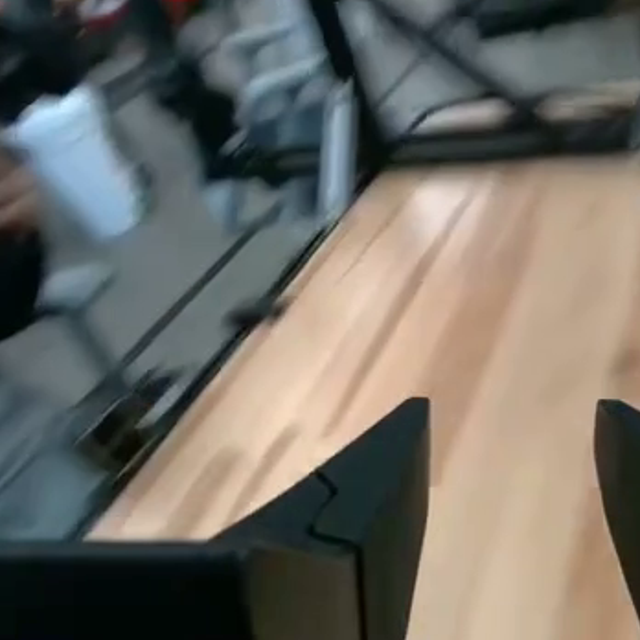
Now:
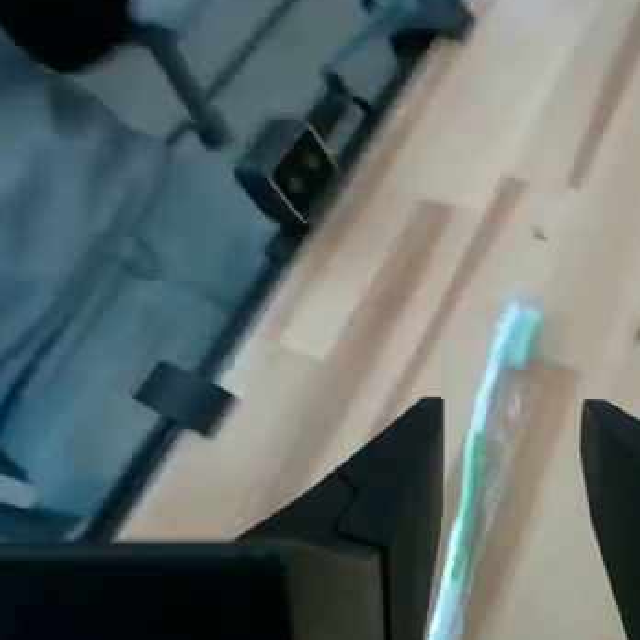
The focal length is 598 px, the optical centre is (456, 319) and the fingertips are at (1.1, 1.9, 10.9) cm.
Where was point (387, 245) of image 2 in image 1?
[193, 477]
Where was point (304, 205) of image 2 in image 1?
[126, 455]
